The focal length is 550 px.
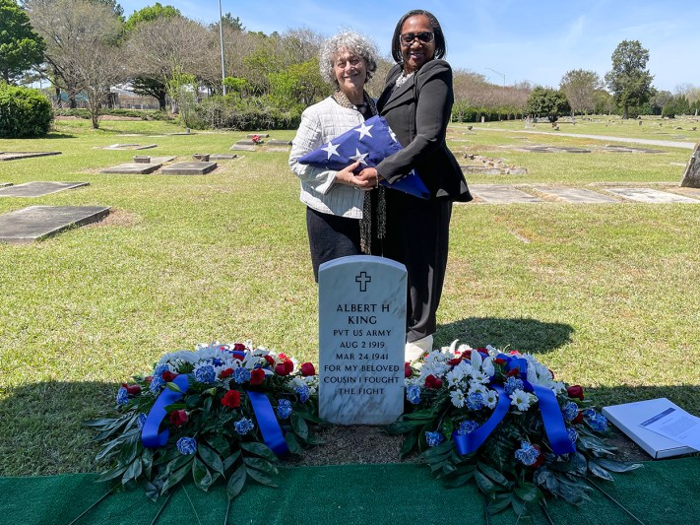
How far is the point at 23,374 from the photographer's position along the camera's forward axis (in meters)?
3.23

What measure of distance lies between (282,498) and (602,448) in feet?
4.80

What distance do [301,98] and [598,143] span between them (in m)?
19.2

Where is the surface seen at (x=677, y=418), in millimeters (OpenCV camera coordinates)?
(1673, 793, 2753)

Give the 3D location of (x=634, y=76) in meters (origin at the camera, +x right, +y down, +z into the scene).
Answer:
(34.56, -22.60, 65.67)

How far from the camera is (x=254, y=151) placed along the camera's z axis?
57.3ft

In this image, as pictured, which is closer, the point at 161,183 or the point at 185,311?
the point at 185,311

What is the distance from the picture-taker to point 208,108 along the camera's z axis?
28.4 meters

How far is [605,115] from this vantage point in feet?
234

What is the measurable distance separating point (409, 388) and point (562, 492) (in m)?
0.82

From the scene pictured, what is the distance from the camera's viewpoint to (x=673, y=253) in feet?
19.3

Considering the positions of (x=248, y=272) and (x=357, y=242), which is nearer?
(x=357, y=242)

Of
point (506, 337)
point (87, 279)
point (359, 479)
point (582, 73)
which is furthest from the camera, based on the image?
point (582, 73)

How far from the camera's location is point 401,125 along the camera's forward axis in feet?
9.00

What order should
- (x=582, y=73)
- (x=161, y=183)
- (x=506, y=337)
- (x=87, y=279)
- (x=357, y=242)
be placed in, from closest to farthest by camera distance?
1. (x=357, y=242)
2. (x=506, y=337)
3. (x=87, y=279)
4. (x=161, y=183)
5. (x=582, y=73)

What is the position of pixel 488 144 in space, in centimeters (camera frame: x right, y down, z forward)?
(556, -473, 2179)

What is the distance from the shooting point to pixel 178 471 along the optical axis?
7.70 ft

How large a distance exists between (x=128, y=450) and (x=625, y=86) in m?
74.1

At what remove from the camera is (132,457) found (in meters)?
2.39

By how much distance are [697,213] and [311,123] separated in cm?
748

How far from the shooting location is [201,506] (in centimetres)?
221

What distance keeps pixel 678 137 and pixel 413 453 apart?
1256 inches

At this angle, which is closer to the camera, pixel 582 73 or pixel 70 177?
pixel 70 177
